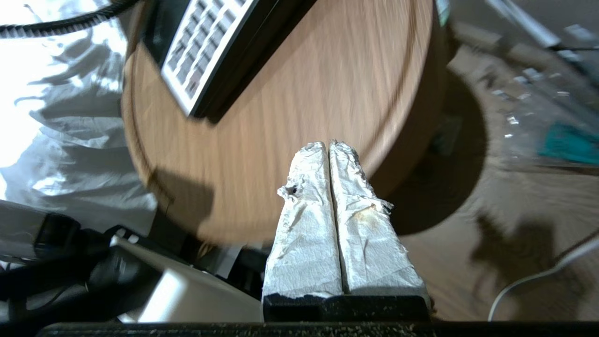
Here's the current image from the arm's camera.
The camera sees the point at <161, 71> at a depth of thirteen inches.
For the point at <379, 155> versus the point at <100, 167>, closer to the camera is the point at <379, 155>.
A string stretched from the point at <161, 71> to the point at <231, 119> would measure four inches.
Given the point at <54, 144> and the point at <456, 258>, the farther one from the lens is the point at <456, 258>.
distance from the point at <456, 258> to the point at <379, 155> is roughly twenty-six inches
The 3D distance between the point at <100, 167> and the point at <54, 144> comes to four inches.
